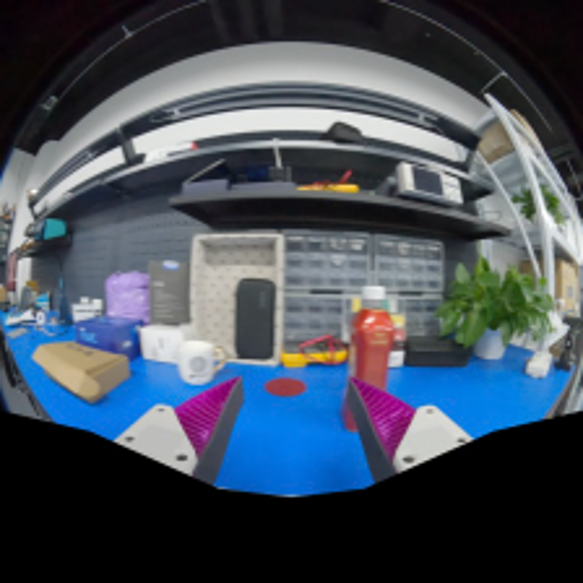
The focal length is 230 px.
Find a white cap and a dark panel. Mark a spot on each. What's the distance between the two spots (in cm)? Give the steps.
White cap: at (373, 292), depth ≈ 29.7 cm
Dark panel: at (240, 295), depth ≈ 59.8 cm
Difference in the image plane ≈ 24.9 cm
Depth difference = 59.8 - 29.7 = 30.1 cm
Straight-line distance = sqrt(difference in the image plane^2 + depth difference^2) = sqrt(24.9^2 + 30.1^2) = 39.1 cm
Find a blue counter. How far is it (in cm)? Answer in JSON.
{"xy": [300, 430], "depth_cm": 30.2}
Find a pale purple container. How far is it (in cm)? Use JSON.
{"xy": [126, 295], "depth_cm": 61.1}
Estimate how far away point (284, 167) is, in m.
0.701
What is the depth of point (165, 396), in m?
0.358
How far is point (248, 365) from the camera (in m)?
0.595
